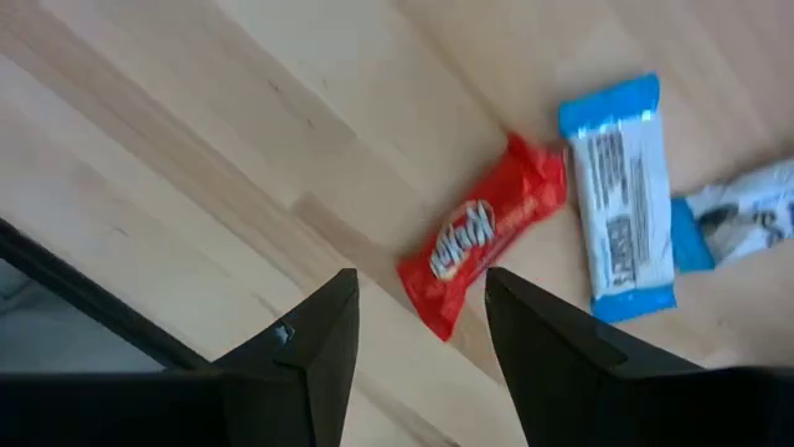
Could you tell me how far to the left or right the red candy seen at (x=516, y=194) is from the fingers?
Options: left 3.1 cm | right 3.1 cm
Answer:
right 3.1 cm
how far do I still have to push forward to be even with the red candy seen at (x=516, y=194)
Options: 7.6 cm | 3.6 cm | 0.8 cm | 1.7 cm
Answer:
3.6 cm
